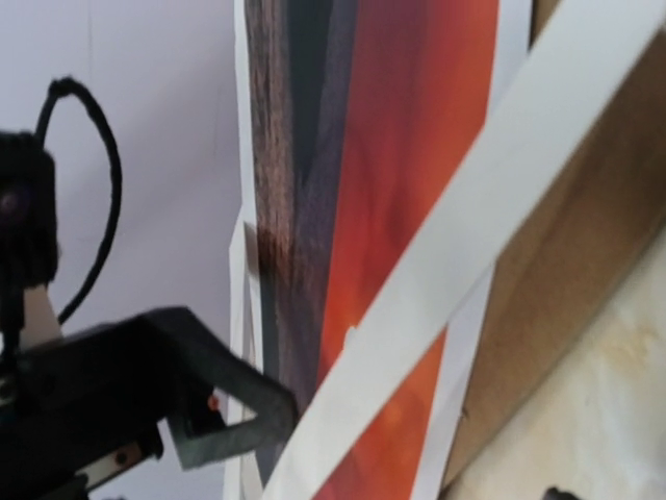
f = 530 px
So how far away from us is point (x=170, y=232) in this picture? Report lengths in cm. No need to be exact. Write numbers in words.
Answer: fifty-four centimetres
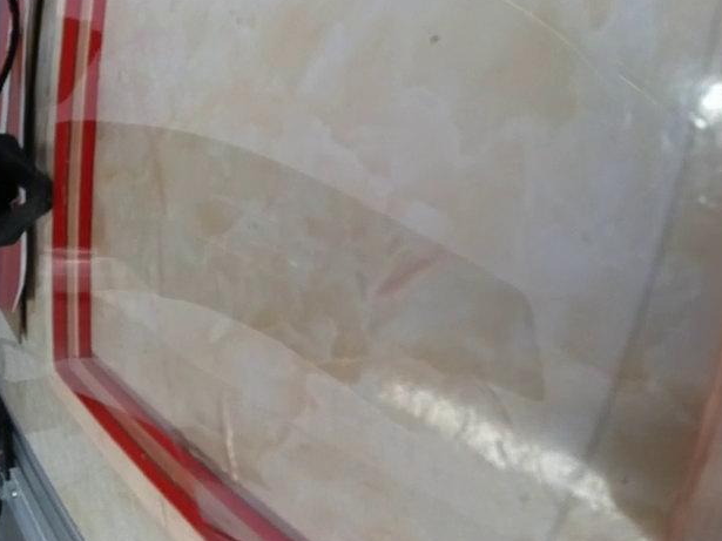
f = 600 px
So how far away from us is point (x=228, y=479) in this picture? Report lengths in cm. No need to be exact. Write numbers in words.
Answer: twenty-one centimetres
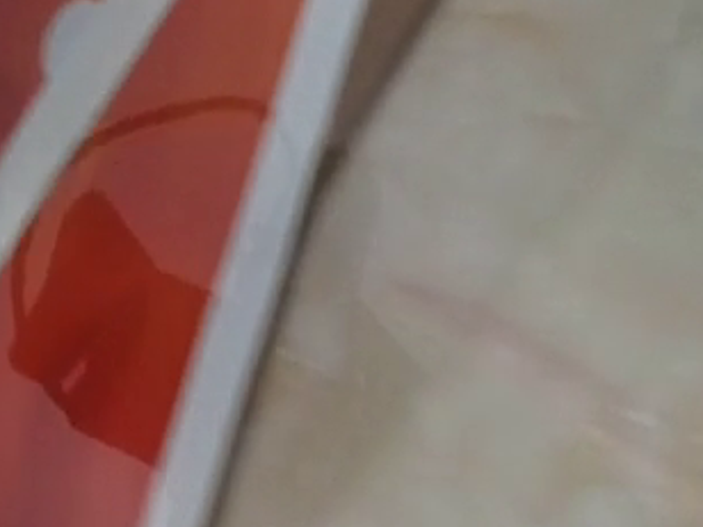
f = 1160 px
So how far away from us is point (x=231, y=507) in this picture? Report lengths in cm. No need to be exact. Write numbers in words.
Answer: twenty-seven centimetres
